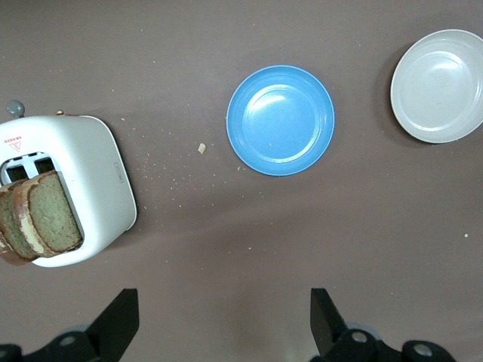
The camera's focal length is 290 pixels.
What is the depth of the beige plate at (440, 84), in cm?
51.7
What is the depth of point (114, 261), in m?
0.61
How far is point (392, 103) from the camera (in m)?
0.53
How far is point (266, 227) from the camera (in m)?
0.60
